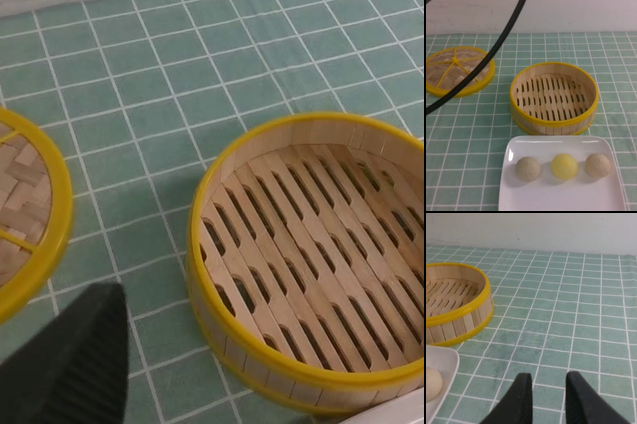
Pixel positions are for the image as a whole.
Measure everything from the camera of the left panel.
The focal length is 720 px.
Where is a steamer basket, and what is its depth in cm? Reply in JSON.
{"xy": [338, 125], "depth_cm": 59.0}
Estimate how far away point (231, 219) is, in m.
0.559
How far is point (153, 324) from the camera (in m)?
0.526
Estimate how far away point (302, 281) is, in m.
0.534
